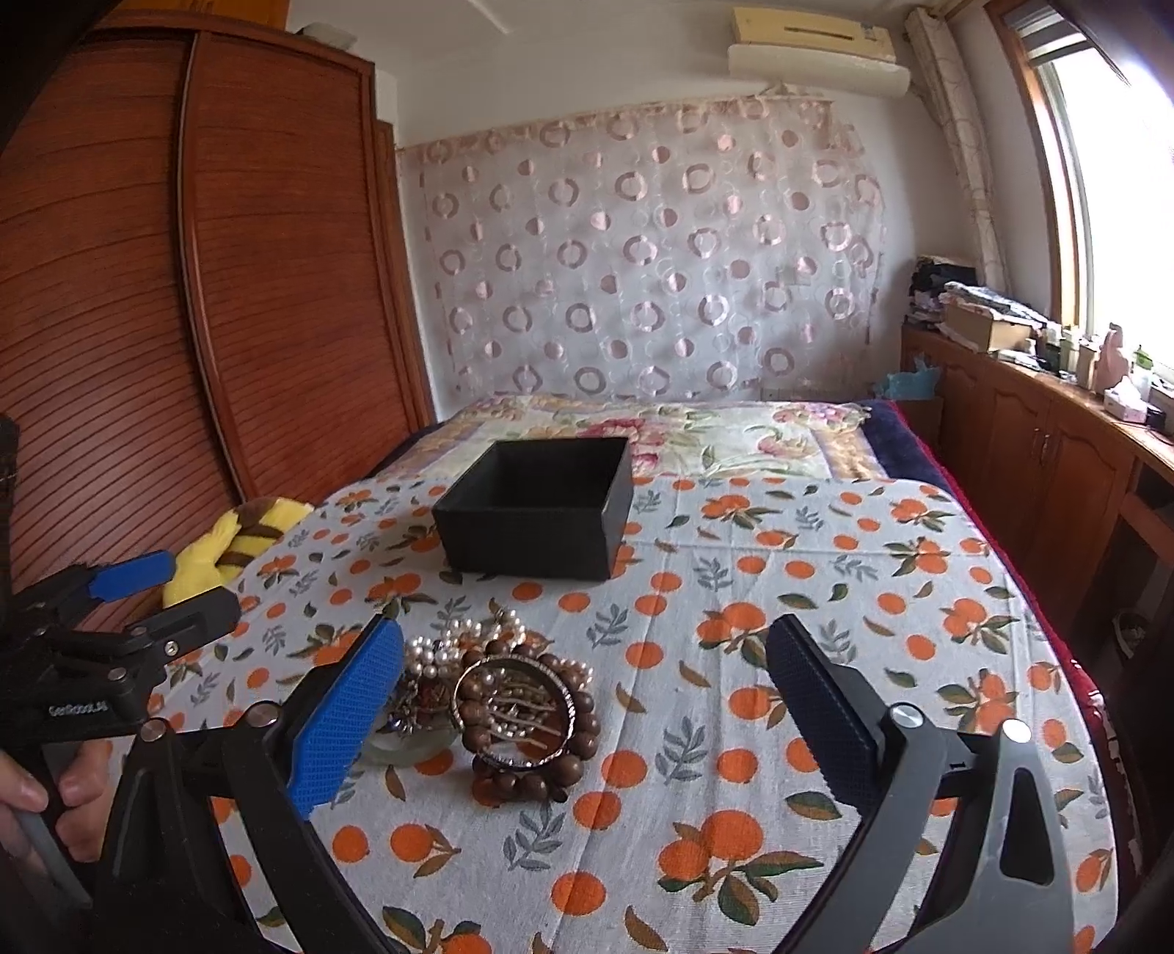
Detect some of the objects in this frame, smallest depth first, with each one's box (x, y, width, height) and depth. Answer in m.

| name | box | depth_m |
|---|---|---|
| brown wooden bead bracelet | [451, 641, 149, 161] | 0.204 |
| white pearl necklace | [404, 608, 123, 73] | 0.220 |
| black open box | [433, 437, 200, 143] | 0.330 |
| yellow plush toy | [162, 498, 151, 109] | 0.545 |
| blue plastic bag | [874, 355, 67, 46] | 1.420 |
| cardboard box | [894, 397, 50, 54] | 1.438 |

